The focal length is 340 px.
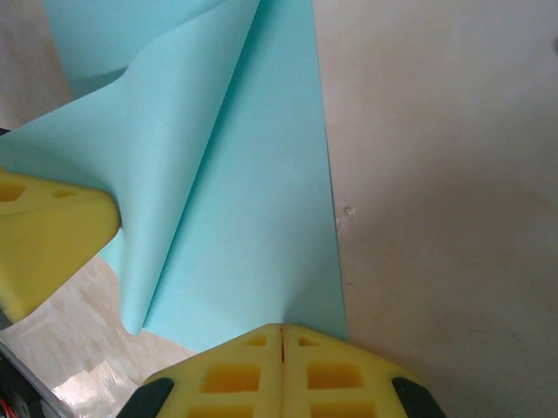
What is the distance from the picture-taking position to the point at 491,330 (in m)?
0.06

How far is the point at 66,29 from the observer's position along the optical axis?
0.12 meters

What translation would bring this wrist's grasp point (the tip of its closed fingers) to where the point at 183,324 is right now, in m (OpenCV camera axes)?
(-0.035, 0.005, 0.029)

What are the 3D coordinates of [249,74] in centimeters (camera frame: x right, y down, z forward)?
(-0.7, -3.1, 7.7)

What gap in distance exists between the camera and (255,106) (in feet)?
0.26

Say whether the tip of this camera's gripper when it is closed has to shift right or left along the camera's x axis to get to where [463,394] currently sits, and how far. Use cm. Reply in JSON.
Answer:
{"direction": "right", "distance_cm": 3.6}

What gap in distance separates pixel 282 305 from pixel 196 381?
1.28 inches

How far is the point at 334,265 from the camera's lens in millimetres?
77

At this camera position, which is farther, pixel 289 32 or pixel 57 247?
pixel 57 247

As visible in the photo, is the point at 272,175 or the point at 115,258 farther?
the point at 115,258

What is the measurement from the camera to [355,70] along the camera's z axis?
6.3 centimetres

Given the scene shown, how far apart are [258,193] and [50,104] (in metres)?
0.11

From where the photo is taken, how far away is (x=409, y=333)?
7.1 cm

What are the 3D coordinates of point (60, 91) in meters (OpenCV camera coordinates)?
(-0.083, -0.046, 0.129)

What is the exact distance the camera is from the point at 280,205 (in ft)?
0.27

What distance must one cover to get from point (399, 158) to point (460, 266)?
0.02 meters

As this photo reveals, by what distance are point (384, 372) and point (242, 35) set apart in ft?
0.24

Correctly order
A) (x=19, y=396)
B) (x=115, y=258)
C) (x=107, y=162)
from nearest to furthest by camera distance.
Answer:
(x=107, y=162), (x=115, y=258), (x=19, y=396)

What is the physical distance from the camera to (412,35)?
0.06 meters

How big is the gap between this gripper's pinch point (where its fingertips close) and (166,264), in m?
0.05

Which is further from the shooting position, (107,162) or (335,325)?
(107,162)

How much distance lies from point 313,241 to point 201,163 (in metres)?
0.04

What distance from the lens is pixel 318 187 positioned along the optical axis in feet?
0.24

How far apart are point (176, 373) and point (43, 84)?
0.13 meters

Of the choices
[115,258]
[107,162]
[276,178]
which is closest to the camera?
[276,178]

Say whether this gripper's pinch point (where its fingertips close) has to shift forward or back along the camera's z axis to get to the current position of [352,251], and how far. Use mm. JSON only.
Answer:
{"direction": "back", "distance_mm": 20}

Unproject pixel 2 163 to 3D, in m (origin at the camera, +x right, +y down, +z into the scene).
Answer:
(-0.080, -0.014, 0.098)
